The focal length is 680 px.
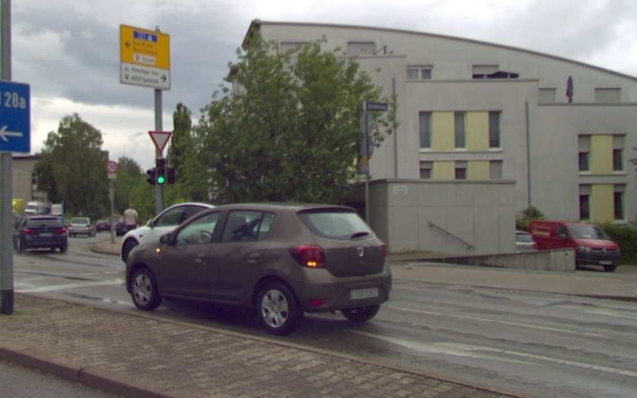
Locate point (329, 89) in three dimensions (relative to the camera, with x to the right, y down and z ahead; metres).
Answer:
(0.25, -3.17, 20.62)

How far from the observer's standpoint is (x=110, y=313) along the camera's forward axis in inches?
1276

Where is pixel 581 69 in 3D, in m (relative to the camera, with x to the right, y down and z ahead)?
(15.67, -7.68, 44.82)

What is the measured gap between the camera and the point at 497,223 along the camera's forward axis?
24.1 m

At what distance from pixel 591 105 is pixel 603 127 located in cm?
138

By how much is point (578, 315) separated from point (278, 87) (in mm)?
13030

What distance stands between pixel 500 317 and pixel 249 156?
12.1 metres

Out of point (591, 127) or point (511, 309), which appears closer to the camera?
point (511, 309)

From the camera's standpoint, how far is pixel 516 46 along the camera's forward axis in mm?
43466

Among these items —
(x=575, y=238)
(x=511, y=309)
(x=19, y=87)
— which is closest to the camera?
(x=19, y=87)

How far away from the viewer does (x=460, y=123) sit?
40905 millimetres

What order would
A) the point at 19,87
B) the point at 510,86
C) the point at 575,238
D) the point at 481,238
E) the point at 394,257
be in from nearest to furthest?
the point at 394,257 < the point at 19,87 < the point at 481,238 < the point at 575,238 < the point at 510,86

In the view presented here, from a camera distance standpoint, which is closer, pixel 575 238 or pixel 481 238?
pixel 481 238

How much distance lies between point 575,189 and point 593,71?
312 inches

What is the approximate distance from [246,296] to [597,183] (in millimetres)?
38023

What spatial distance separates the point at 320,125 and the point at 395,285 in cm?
1316

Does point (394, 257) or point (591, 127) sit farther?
point (591, 127)

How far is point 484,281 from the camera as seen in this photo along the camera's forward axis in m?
13.6

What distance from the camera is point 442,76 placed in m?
42.9

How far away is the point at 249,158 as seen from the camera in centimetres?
2029

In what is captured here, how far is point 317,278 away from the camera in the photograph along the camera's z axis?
7350mm

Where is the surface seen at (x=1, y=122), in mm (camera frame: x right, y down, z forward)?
(-3961, -939, 8007)

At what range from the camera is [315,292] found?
747cm
